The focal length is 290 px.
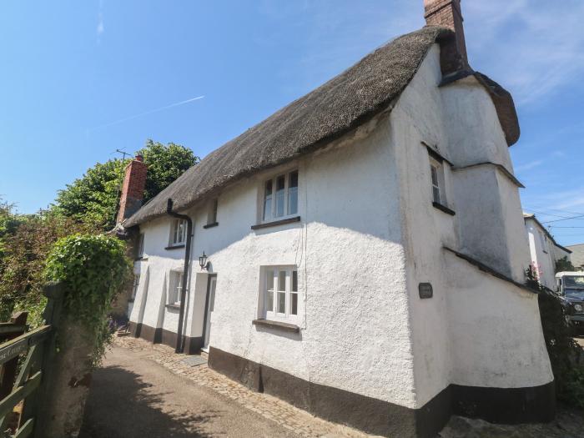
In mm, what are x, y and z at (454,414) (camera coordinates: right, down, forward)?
(2774, 3338, 4973)

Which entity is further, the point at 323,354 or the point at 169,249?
the point at 169,249

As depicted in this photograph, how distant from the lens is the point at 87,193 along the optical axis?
21844 millimetres

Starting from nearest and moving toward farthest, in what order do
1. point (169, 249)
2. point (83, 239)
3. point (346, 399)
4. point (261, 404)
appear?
point (83, 239) → point (346, 399) → point (261, 404) → point (169, 249)

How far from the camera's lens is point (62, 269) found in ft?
11.4

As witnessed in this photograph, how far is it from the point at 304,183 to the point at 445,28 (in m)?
5.47

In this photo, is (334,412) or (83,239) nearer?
(83,239)

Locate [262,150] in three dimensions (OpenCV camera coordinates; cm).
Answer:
(-69, -160, 680)

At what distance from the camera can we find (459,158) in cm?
677

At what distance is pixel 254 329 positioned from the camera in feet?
21.1

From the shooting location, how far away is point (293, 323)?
5902 millimetres

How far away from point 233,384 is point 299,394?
1.95 m

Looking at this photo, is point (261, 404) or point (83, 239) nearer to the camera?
point (83, 239)

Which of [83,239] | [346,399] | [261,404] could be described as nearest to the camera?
[83,239]

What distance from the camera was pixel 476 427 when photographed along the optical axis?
182 inches

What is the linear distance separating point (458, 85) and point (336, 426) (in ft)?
25.3

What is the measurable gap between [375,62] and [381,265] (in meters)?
4.79

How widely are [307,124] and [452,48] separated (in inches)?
185

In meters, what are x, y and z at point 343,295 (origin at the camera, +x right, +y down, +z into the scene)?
(0.89, 1.33, 5.05)

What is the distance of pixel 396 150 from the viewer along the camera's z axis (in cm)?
501

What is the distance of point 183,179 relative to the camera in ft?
42.8

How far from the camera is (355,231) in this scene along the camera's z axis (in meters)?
5.14

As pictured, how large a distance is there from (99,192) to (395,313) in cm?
2381
